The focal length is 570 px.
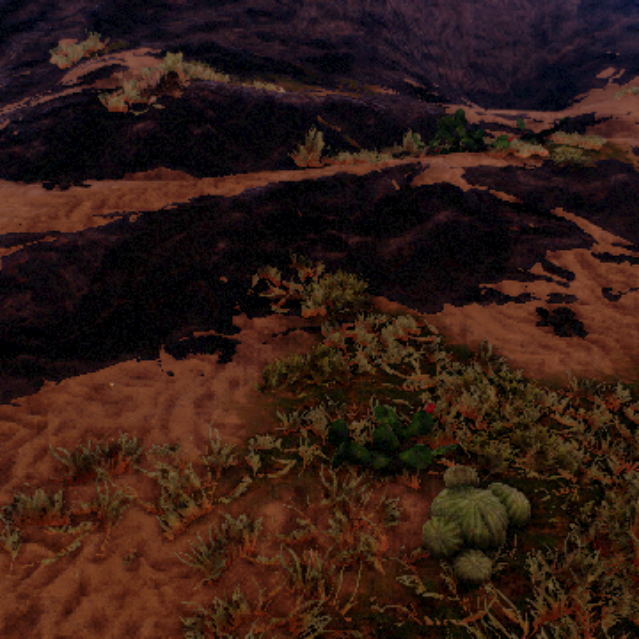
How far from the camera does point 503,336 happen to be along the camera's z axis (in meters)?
4.80

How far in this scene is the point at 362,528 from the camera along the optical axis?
2857mm

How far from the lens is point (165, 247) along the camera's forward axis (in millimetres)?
5489

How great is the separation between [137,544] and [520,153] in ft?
21.4

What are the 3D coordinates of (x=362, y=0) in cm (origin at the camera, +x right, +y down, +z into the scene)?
(99, -734, 1368)

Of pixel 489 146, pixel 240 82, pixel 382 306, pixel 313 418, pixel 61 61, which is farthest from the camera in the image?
pixel 61 61

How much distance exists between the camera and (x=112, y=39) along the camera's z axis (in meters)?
11.1

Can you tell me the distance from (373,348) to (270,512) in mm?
1958

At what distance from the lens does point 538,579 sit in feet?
7.95

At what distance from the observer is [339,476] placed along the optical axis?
10.6ft

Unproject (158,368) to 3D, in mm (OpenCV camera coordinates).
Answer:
(-1316, 413, 4584)

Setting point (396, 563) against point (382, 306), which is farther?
point (382, 306)

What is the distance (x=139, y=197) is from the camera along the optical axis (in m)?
6.21

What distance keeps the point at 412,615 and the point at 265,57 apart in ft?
35.3

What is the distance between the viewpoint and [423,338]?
4.69 metres

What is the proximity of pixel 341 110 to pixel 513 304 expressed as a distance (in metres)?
5.30

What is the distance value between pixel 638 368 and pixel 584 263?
190cm

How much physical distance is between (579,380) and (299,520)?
8.20 ft

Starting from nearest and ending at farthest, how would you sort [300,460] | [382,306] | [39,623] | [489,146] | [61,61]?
[39,623] → [300,460] → [382,306] → [489,146] → [61,61]

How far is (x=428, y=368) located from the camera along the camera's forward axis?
14.2 feet

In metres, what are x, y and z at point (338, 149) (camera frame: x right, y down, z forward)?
(0.26, -2.49, 8.64)

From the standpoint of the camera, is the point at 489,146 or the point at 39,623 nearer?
the point at 39,623

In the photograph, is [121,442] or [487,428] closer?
[487,428]
